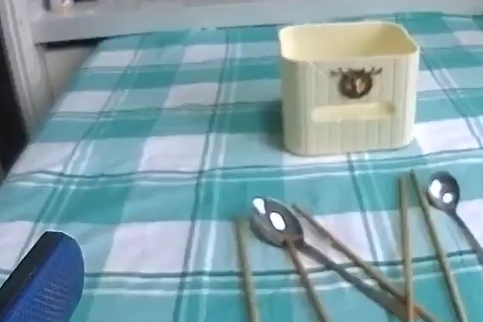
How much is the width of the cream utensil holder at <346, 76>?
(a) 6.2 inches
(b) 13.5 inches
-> (a)
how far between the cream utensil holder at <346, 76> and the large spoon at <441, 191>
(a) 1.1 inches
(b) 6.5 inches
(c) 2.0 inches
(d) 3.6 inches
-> (b)
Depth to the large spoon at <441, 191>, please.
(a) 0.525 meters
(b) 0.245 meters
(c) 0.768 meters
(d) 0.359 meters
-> (a)
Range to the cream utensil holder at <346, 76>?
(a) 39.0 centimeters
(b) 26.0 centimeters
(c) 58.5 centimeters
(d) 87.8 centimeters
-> (c)
